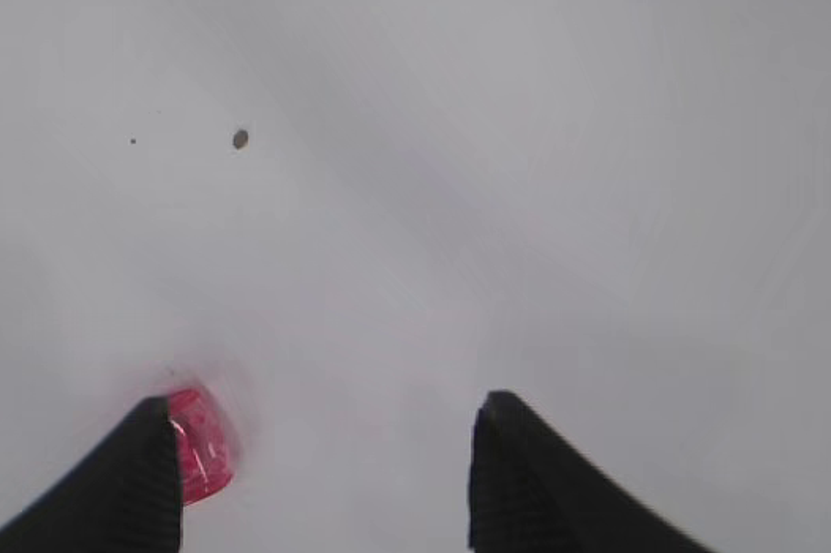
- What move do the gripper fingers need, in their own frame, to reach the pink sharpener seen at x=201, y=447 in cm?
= 4 to the left, then 10 down, then 12 forward
